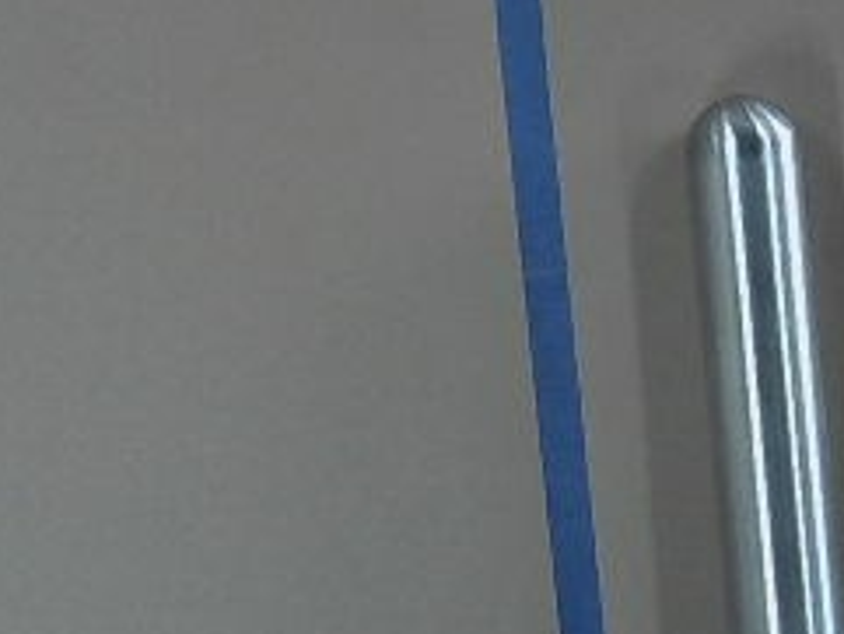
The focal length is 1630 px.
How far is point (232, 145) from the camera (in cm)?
35.2
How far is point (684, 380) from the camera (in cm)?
35.7
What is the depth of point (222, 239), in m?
0.35
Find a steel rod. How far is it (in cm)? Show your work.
Pixel: (782, 509)
Edge pixels: (728, 552), (839, 543)
Span in the image = sqrt((839 - 728)^2 + (552 - 543)^2) = 111 px
Physical span ≈ 2.4 cm
Depth = focal length * physical span / span in the image = 1630 * 2.4 / 111 = 35.2 cm
